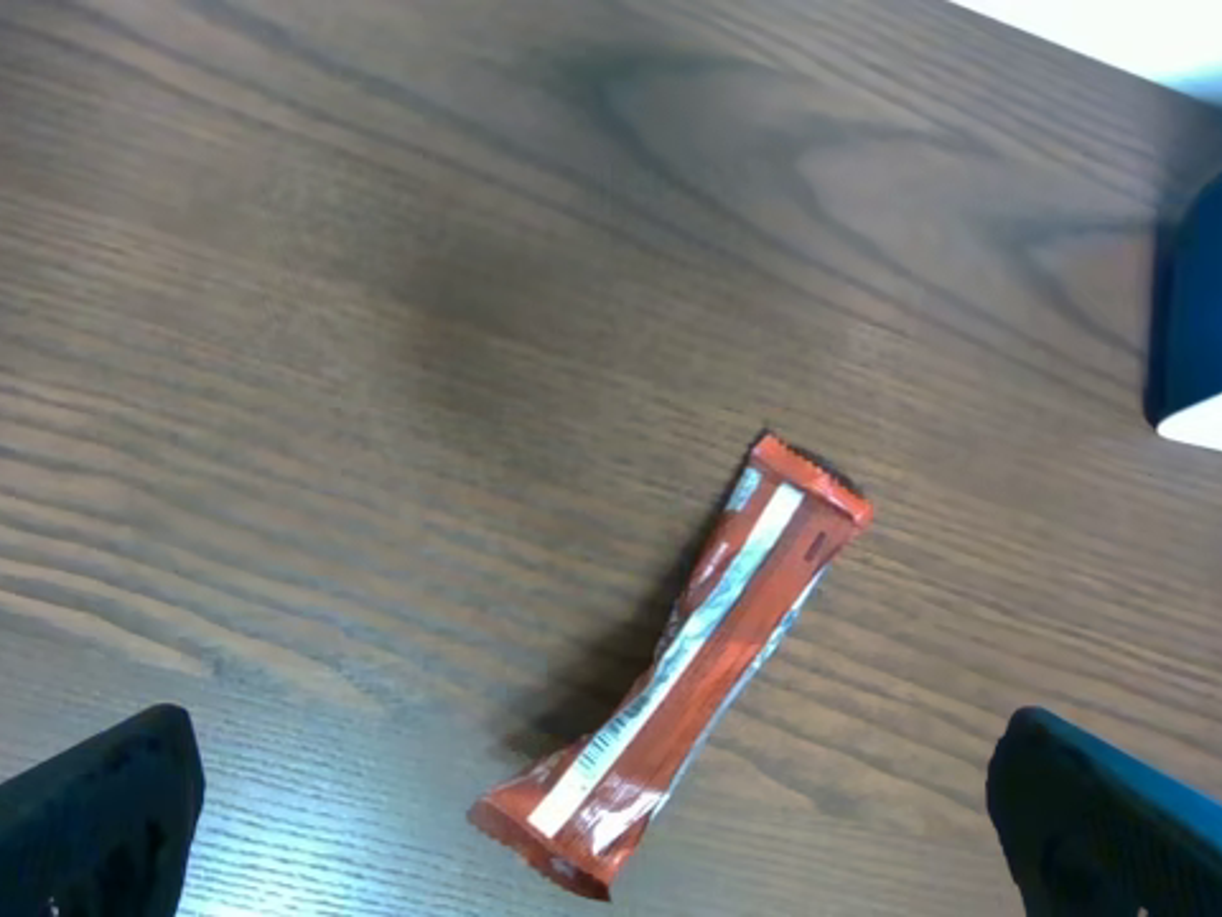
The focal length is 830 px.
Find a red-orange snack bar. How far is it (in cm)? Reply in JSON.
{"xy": [568, 813], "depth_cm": 25.6}
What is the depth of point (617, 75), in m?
0.332
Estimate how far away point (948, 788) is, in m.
0.317
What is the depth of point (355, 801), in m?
0.277
